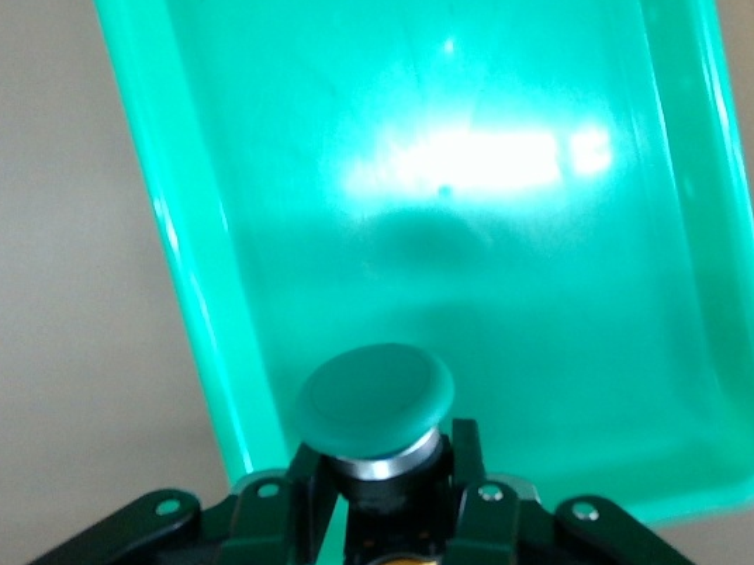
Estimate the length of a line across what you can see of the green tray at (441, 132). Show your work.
True size ≈ 24.9 cm
Edge pixels: (167, 254), (740, 151)
Size in the image = √((740 − 167)² + (254 − 151)²) = 582 px
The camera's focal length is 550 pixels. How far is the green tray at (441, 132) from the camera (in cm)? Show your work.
Distance from the camera = focal length × true size ÷ size in the image = 550 × 24.9 ÷ 582 = 23.5 cm
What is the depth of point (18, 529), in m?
0.279
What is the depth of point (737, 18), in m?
0.243
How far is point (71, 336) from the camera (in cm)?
26.8
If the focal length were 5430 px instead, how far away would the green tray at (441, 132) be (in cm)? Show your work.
Distance from the camera = focal length × true size ÷ size in the image = 5430 × 24.9 ÷ 582 = 232.3 cm
